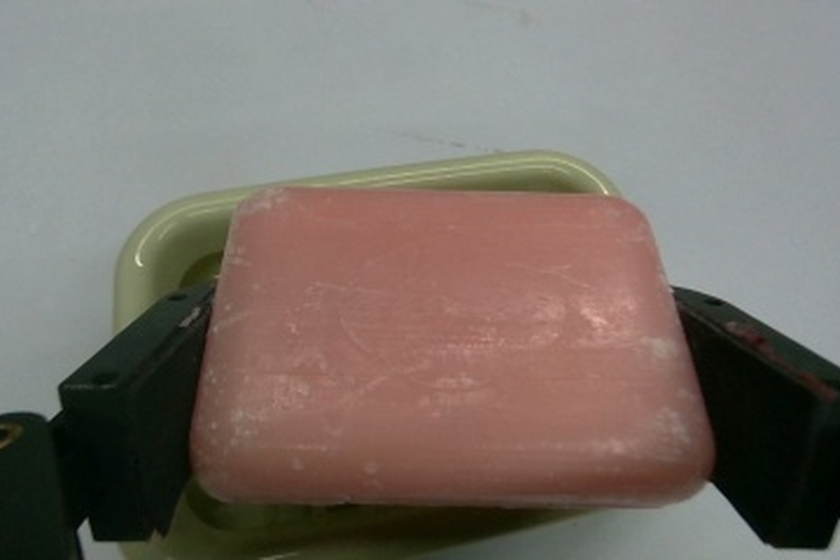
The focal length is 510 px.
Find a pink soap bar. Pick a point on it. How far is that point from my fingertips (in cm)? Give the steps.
Where the fingertips would meet: at (431, 309), depth ≈ 11.2 cm
Pink soap bar: at (449, 367), depth ≈ 7.1 cm
Forward = object depth − fingertip depth = 7.1 − 11.2 = -4.1 cm
Right of the fingertips ≈ -0.1 cm
Down from the fingertips ≈ 0.6 cm
Total distance = √(forward² + right² + down²) = √((-4.1)² + (-0.1)² + 0.6²) = 4.1 cm
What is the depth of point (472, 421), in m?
0.07
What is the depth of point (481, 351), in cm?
7.3
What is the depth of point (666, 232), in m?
0.16
